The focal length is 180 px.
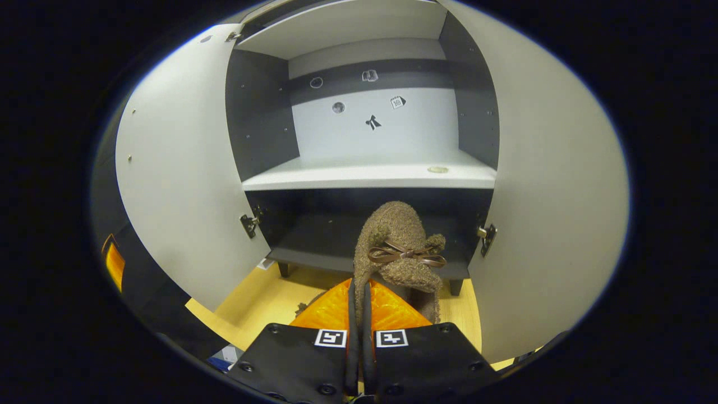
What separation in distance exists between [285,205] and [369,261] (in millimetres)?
413

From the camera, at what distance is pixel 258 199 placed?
0.384 m

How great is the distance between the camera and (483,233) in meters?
0.230

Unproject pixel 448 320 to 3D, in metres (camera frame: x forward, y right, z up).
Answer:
(0.282, 0.196, -0.287)

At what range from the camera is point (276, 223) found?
44.1 centimetres

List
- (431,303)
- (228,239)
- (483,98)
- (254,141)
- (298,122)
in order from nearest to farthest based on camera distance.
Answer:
(431,303), (483,98), (228,239), (254,141), (298,122)

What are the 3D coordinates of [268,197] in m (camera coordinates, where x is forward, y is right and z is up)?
(0.419, -0.234, 0.025)

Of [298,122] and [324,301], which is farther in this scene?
[298,122]

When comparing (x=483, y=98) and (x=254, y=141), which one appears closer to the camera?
(x=483, y=98)

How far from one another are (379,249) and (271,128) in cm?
49.4

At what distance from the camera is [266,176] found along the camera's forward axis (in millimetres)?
378

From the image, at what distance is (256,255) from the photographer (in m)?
0.358

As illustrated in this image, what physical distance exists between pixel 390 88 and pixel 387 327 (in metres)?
0.585

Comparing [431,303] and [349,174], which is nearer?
[431,303]

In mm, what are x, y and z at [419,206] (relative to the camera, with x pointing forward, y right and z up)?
(532, 183, -1)

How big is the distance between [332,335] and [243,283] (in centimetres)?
55.2

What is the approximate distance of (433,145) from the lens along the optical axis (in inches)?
19.08

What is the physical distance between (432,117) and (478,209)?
0.345m

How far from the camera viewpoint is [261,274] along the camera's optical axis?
0.472 metres

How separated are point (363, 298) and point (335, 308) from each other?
0.025 metres

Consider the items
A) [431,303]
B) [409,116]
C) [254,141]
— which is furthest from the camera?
[409,116]

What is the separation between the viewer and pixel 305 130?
54.5cm

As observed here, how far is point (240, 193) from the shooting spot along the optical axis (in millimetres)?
327
